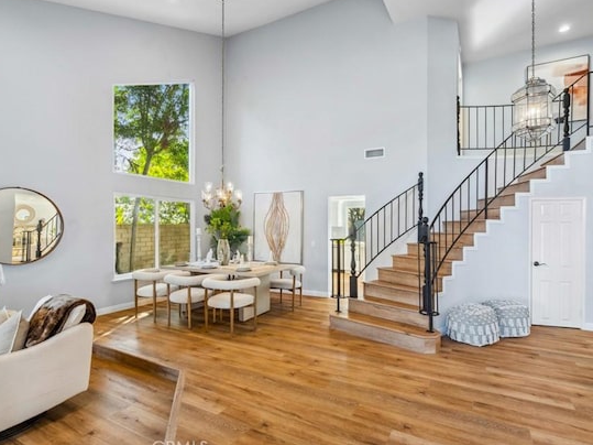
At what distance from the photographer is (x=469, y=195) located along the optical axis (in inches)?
231

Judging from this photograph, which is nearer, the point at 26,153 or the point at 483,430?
the point at 483,430

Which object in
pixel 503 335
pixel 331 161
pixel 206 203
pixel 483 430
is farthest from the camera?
pixel 331 161

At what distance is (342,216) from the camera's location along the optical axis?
9.53 metres

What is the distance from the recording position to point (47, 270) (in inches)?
205

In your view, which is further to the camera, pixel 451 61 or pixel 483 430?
pixel 451 61

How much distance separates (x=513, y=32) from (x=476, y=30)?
0.70 meters

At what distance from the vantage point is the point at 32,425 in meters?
2.82

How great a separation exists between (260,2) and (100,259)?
5628mm

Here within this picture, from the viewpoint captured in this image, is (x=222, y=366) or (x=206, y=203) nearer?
(x=222, y=366)

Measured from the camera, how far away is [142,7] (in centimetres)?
597

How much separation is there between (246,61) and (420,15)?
396 centimetres

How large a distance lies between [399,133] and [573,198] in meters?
2.85

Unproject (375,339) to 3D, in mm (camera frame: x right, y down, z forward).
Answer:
(1020, 1497, 4266)

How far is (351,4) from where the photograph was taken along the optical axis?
6647 millimetres

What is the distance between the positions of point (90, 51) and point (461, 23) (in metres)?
6.36

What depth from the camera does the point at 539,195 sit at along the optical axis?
478 cm

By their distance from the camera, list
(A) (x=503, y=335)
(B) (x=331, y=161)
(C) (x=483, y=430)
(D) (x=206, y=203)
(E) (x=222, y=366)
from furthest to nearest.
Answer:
(B) (x=331, y=161)
(D) (x=206, y=203)
(A) (x=503, y=335)
(E) (x=222, y=366)
(C) (x=483, y=430)

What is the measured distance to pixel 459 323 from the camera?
164 inches

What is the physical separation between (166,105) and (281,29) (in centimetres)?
303

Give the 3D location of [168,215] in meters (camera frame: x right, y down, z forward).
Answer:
(-2.58, -0.15, 6.99)

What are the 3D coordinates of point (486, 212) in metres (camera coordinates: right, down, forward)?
(2.89, -0.16, 4.98)

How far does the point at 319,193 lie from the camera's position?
23.0 ft
